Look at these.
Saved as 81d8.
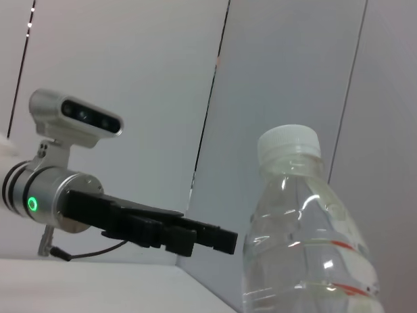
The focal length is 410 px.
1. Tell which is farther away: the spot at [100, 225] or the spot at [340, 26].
The spot at [340, 26].
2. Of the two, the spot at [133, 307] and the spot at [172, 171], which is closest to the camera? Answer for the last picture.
The spot at [133, 307].
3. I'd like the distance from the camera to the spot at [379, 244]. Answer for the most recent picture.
53.1 cm.
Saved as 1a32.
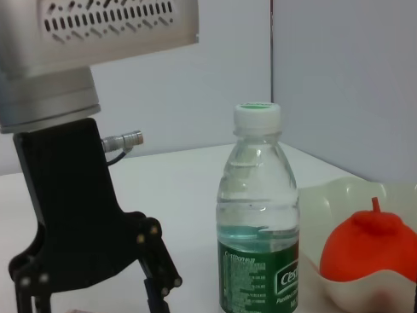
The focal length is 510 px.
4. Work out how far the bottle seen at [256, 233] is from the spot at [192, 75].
56.8 cm.
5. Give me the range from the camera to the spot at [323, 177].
74.8 cm.
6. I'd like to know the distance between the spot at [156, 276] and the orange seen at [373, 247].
17.9 cm.
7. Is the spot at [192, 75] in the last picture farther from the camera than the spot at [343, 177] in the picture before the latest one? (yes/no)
Yes.
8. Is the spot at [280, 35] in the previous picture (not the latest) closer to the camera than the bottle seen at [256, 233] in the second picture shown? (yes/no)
No.
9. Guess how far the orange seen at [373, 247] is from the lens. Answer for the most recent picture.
41.0 cm.
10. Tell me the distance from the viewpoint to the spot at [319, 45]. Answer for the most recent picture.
78.8 cm.
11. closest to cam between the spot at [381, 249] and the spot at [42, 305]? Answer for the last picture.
The spot at [42, 305].
